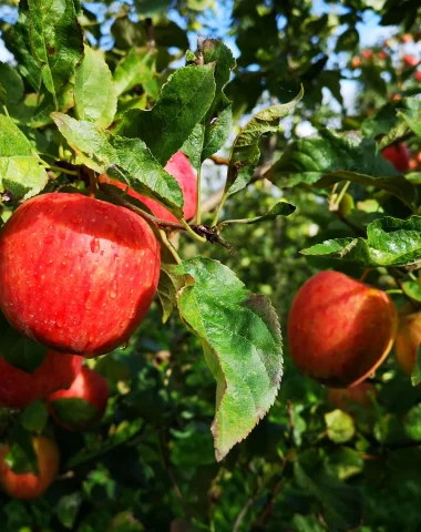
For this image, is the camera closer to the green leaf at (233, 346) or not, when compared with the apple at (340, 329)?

Yes

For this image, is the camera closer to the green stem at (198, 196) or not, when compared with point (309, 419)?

Yes

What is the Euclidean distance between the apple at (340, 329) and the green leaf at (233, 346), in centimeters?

~22.2cm

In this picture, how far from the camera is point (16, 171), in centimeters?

~40.2cm

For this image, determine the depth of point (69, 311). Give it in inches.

~16.2in

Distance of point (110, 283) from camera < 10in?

No

